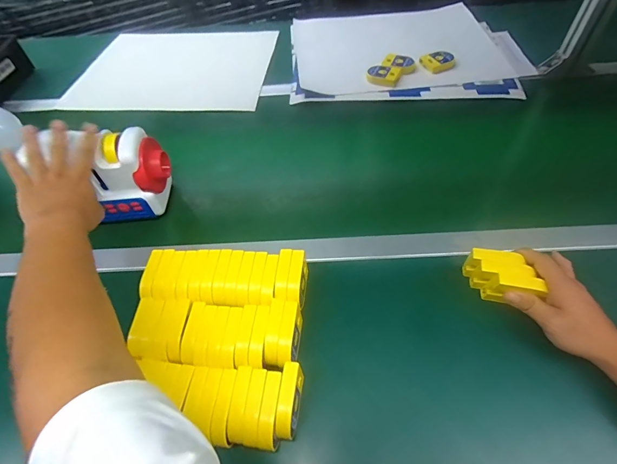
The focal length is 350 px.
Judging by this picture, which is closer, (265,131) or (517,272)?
(517,272)

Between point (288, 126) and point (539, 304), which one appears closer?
point (539, 304)

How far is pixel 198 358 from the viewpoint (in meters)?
0.41

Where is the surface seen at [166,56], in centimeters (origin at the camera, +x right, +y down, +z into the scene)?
(-39.6, -49.0, 97.7)

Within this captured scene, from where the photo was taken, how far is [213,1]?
42.09 inches

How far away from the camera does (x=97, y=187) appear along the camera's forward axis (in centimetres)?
54.0

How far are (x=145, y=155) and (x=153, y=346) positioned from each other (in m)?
0.28

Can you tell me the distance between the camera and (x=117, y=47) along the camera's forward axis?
0.97 metres

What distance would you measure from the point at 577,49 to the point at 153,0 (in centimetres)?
114.3

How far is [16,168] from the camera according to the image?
0.44 meters

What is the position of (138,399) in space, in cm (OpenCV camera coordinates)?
(-11.1, 10.9, 22.7)

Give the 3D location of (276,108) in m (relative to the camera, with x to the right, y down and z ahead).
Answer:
(-0.069, -0.265, 0.753)

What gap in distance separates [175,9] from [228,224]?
800mm

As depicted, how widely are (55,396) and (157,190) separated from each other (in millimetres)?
371

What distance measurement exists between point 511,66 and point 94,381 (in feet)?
3.05

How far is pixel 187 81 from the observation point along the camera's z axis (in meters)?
0.89

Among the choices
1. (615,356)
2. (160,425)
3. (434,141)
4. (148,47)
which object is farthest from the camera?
(148,47)

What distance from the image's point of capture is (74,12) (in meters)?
1.10

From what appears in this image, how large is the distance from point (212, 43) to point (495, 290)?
966 mm

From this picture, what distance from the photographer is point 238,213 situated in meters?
0.77

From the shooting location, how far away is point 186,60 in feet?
3.14

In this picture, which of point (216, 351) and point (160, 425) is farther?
point (216, 351)

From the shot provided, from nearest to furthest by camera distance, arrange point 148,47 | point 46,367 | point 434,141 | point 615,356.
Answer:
point 46,367, point 615,356, point 434,141, point 148,47
